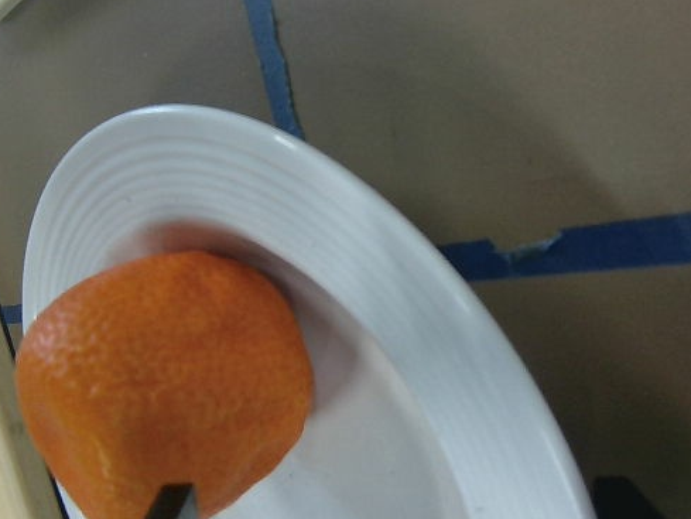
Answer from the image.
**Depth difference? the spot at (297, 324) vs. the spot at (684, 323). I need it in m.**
0.053

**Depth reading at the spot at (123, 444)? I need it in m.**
0.142

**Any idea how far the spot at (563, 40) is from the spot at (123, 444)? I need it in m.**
0.124

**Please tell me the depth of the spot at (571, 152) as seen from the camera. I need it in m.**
0.132

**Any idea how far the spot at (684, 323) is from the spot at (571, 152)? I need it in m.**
0.040

